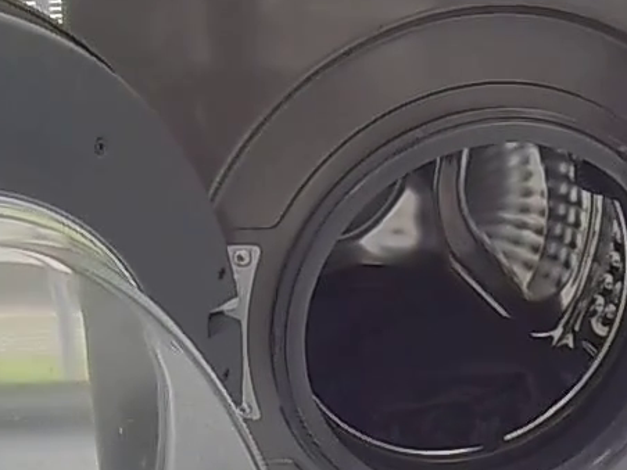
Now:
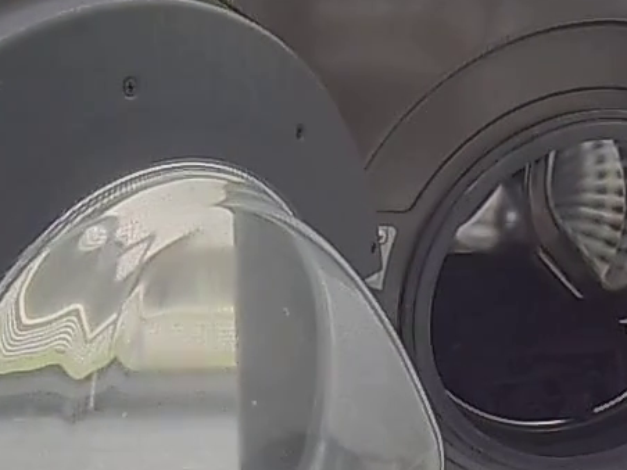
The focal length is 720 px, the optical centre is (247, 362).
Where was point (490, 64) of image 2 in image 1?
[364, 58]
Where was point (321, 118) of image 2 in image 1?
[136, 128]
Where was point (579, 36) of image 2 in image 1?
[468, 24]
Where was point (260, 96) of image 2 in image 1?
[41, 106]
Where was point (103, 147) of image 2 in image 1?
out of view
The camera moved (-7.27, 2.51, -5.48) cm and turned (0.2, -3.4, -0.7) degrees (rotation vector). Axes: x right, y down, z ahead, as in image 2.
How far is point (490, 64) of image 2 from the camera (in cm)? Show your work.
Same point in image 1: (364, 58)
Lens distortion: too large to triangulate
Depth: about 47.6 cm
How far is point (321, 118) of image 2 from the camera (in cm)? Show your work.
Same point in image 1: (136, 128)
Lens distortion: too large to triangulate
Depth: about 38.8 cm
